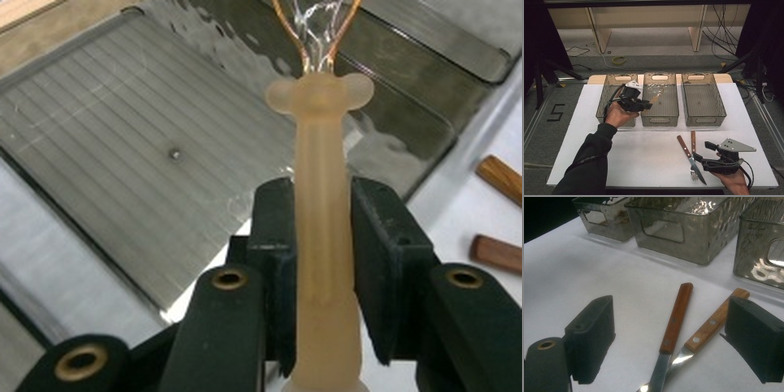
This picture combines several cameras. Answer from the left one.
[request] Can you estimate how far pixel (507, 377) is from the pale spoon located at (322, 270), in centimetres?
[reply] Approximately 3.8 cm.
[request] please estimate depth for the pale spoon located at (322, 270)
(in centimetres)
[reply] Approximately 8.2 cm.
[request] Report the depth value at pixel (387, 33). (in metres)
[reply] Approximately 0.231 m.
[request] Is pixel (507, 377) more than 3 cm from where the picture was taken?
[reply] Yep.
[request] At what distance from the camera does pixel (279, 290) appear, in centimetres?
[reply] Approximately 7.2 cm.
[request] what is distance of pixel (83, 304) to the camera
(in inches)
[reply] Approximately 8.8 in.
